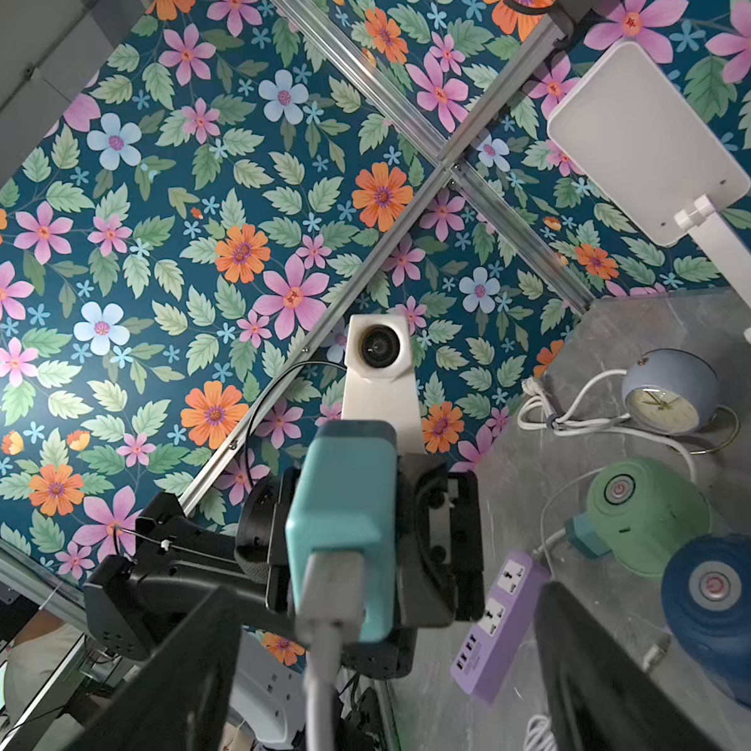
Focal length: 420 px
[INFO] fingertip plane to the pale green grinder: 19cm
